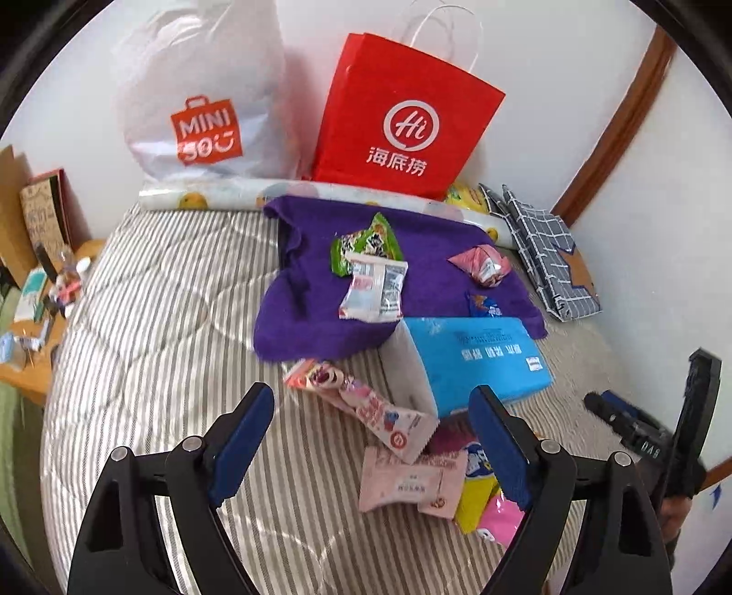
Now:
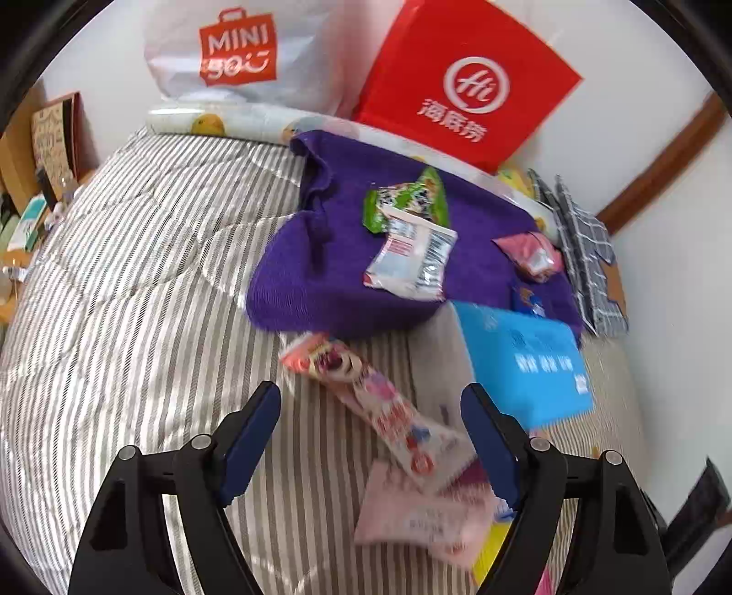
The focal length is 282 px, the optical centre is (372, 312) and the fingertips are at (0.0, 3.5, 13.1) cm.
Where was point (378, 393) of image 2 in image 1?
[358, 393]
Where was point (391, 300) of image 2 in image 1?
[362, 326]
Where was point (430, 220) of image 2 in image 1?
[385, 257]
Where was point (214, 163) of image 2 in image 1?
[205, 235]
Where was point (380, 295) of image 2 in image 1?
[353, 323]
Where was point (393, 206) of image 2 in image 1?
[353, 251]
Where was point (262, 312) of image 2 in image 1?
[266, 350]
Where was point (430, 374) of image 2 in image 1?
[398, 375]
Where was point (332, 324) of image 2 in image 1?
[319, 351]
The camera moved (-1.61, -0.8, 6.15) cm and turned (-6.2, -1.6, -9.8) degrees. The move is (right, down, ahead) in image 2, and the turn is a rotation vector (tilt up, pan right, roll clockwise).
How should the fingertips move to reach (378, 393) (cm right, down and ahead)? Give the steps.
Match in image 1: (358, 393)
Lens distortion: small
With the camera's turn undone = (358, 393) rotated by (6.2, 1.6, 9.8) degrees = (355, 358)
Disparity in y = 358 - 393 = -35 px
Pixels from centre = 358 - 312 = 46 px
Depth = (focal length × move down - pixels from centre × move ahead) / disparity = (282 × (-0.8) - 46 × 6.15) / (-35) = (-225.6 - 282.9) / (-35) = -508.5 / (-35) = 14.5 cm
Right of the camera = (x - centre x) × depth / focal length = (378 - 372) × 14.5 / 282 = 0.3 cm
Down from the camera = (y - centre y) × depth / focal length = (393 - 312) × 14.5 / 282 = 4.2 cm
Offset = (right, down, depth) - fingertips = (0.3, 4.2, 14.5) - (0.0, 3.5, 13.1) = (0.3, 0.7, 1.4) cm
Between the fingers? maybe
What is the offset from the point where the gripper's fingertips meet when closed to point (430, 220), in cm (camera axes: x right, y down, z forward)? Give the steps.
Match in image 1: (385, 257)
Lens distortion: too large to triangulate
Depth by eye ≈ 24.2 cm
Right of the camera ≈ 5.3 cm
Down from the camera ≈ -8.3 cm
Offset = (right, down, depth) - fingertips = (5.3, -8.3, 24.2) - (0.0, 3.5, 13.1) = (5.3, -11.8, 11.1) cm
Between the fingers? no
